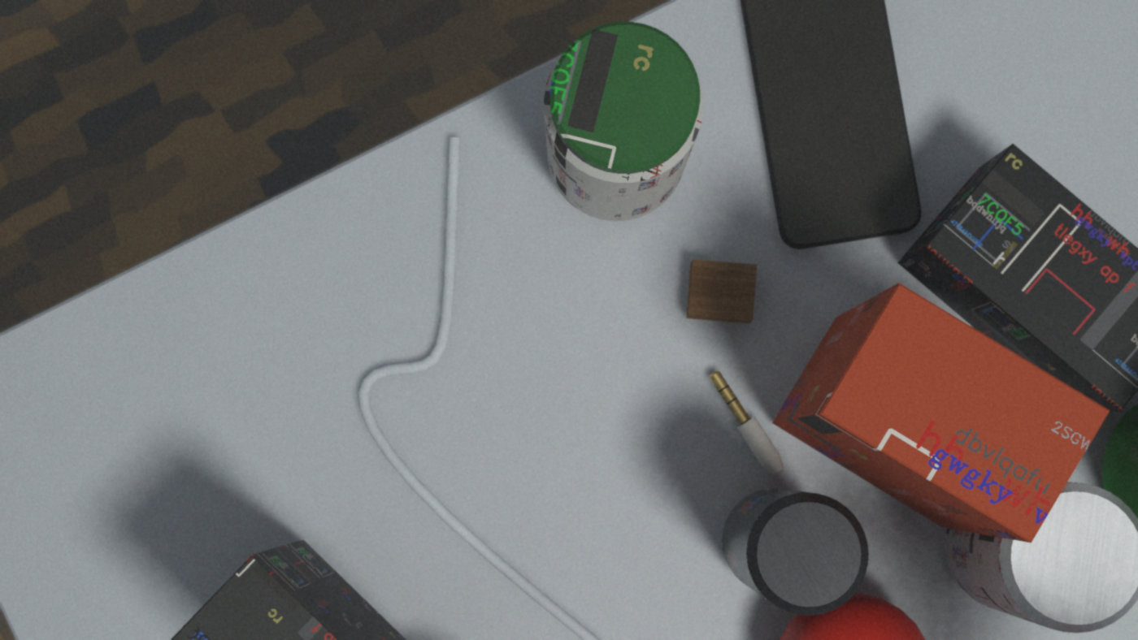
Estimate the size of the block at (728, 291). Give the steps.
Actual span ≈ 3.4 cm
Endpoints: (688, 288), (754, 294)
Span in the image = √((754 - 688)² + (294 - 288)²) = 66 px
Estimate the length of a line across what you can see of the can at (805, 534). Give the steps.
Actual span ≈ 5.2 cm
Endpoints: (762, 595), (831, 498)
Span in the image = √((831 - 762)² + (595 - 498)²) = 119 px
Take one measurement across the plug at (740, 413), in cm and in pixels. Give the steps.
Actual span ≈ 5.9 cm
Endpoints: (713, 372), (778, 471)
Span in the image = √((778 - 713)² + (471 - 372)²) = 118 px
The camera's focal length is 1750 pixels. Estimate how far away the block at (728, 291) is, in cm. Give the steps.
Distance from the camera = focal length × actual span / span in the image = 1750 × 3.4 / 66 = 90.2 cm
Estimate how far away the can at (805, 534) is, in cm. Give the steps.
Distance from the camera = focal length × actual span / span in the image = 1750 × 5.2 / 119 = 76.5 cm
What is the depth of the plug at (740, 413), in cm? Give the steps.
Distance from the camera = focal length × actual span / span in the image = 1750 × 5.9 / 118 = 87.5 cm
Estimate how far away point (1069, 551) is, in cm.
76.9
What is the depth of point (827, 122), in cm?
90.0
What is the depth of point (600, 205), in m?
0.850
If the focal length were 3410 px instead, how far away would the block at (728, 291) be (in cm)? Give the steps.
Distance from the camera = focal length × actual span / span in the image = 3410 × 3.4 / 66 = 175.7 cm
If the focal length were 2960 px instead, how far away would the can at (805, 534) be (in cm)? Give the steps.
Distance from the camera = focal length × actual span / span in the image = 2960 × 5.2 / 119 = 129.3 cm
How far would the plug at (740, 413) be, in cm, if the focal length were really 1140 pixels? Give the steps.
Distance from the camera = focal length × actual span / span in the image = 1140 × 5.9 / 118 = 57.0 cm
